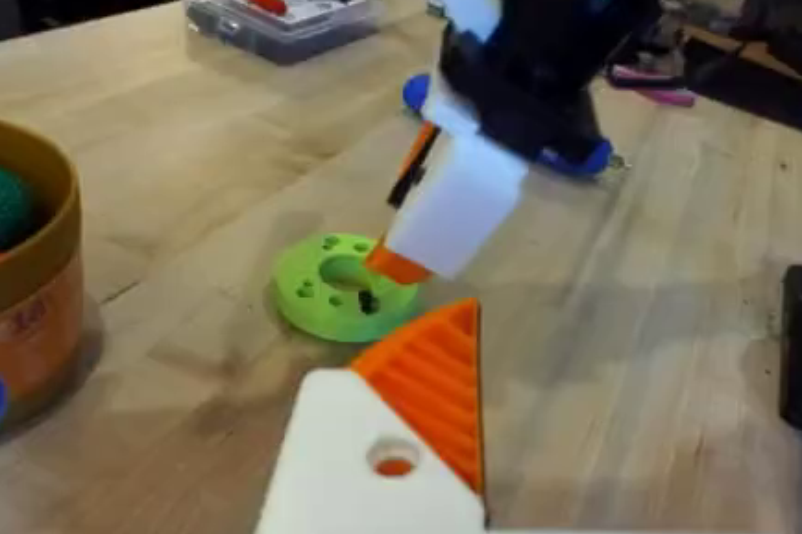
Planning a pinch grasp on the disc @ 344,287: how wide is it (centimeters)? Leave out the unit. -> 8.7
